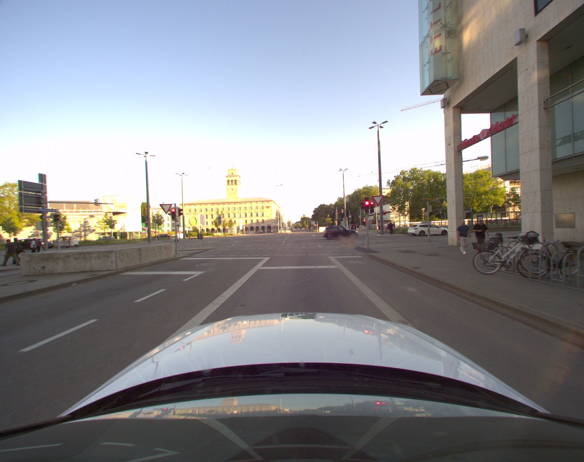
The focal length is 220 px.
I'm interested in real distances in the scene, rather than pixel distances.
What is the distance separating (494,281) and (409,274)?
6.92 ft

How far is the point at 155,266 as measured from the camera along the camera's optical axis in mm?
9744

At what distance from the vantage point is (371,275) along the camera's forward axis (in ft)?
23.6

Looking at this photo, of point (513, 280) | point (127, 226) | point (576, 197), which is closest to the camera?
point (513, 280)

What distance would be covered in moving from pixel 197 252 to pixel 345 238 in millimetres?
17092

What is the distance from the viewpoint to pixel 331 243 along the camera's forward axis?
20.7 m

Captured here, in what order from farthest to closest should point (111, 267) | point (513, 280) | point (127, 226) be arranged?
1. point (127, 226)
2. point (111, 267)
3. point (513, 280)

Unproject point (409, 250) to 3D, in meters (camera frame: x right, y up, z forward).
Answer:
(6.96, -1.28, 13.38)

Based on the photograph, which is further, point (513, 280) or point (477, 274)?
point (477, 274)

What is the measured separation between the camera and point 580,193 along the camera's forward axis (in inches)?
503

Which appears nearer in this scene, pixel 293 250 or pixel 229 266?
pixel 229 266

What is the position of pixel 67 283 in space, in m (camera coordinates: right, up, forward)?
(-6.63, -1.53, 6.34)

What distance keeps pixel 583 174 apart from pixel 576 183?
0.56 metres

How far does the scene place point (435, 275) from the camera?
640 cm

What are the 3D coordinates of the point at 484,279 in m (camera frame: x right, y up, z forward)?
(4.96, -1.30, 5.75)

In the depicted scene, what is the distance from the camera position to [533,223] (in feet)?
32.2

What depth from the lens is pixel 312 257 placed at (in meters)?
12.1

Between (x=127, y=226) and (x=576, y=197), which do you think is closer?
(x=576, y=197)

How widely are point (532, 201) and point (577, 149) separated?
166 inches

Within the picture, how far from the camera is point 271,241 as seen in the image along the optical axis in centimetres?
2654

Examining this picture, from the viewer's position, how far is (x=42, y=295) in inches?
212

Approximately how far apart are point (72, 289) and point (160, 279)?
2053 millimetres

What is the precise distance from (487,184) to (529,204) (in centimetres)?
7698
